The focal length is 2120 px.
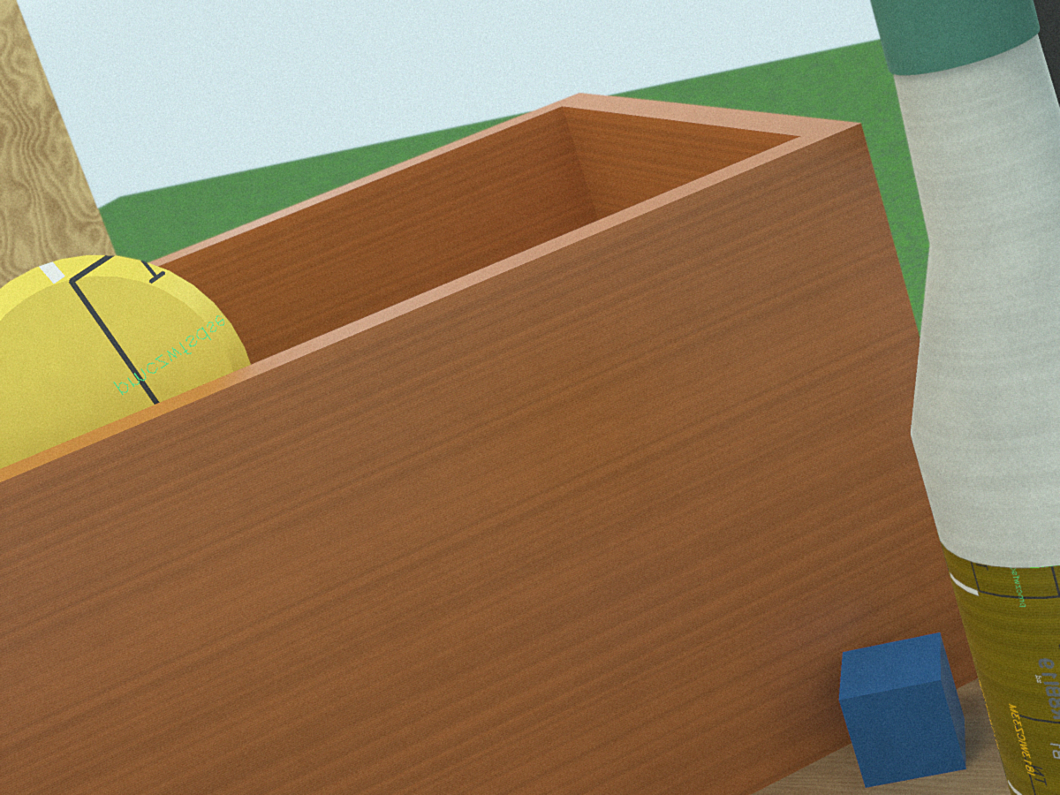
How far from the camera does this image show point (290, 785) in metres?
0.555

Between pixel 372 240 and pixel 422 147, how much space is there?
5.141 meters

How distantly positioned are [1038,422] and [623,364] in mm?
173

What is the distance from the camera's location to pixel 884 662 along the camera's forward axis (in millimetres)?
595

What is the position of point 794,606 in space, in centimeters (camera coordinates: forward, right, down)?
(60.2, 7.5, 5.9)

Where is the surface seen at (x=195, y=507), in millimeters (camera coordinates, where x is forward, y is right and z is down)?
(532, -84, 28)

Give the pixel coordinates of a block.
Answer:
(903, 710)

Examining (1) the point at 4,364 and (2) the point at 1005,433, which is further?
(1) the point at 4,364

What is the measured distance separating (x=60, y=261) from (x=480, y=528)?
131 millimetres

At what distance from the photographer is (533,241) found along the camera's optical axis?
2.479 feet

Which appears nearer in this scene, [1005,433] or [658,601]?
[1005,433]

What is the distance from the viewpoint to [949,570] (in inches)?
17.67

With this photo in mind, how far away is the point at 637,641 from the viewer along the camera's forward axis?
0.585m

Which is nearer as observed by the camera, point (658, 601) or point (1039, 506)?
point (1039, 506)

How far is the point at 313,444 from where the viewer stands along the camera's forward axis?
54.1 centimetres

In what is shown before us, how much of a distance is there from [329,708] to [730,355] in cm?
14.4

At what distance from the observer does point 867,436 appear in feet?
1.971

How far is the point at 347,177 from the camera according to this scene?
18.900 ft
